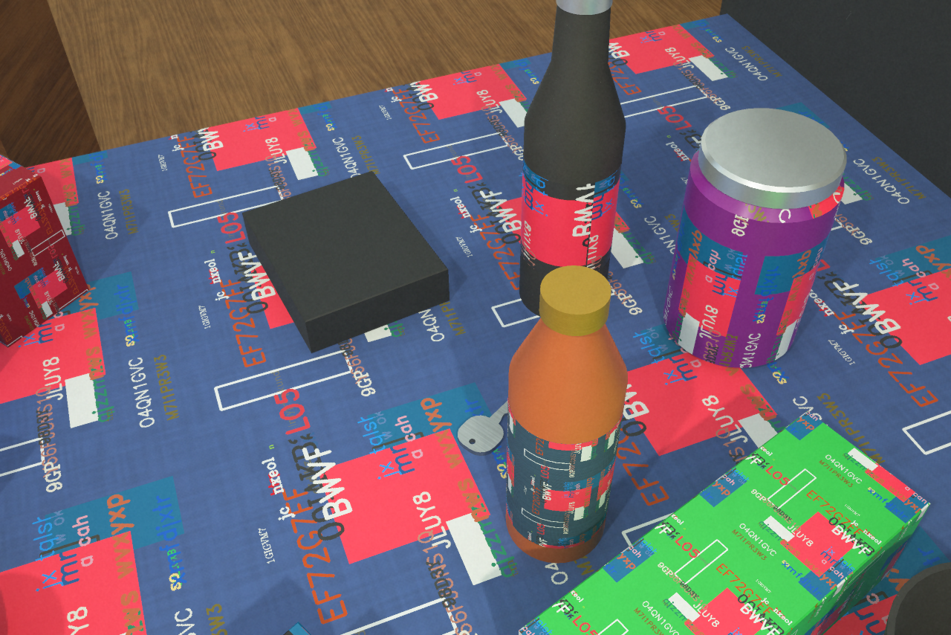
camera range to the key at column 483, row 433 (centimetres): 56.3
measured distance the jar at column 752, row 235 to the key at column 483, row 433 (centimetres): 19.2
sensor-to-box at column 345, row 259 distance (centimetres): 63.2
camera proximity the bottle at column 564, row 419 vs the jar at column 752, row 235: bottle
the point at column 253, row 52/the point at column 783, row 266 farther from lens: point at column 253, row 52
